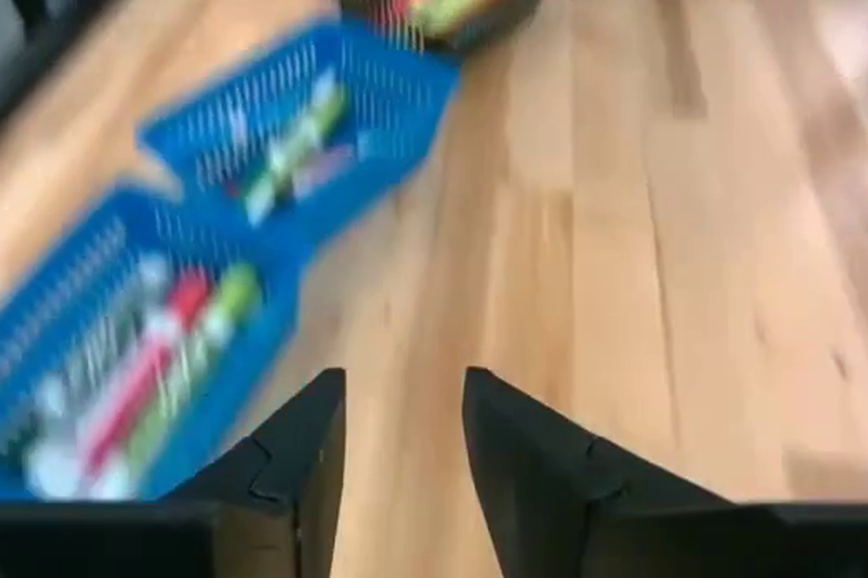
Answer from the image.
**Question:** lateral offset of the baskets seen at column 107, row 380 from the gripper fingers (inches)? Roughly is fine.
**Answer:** 5 in left.

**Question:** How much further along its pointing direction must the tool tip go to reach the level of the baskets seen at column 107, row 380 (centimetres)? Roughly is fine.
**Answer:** 13 cm.

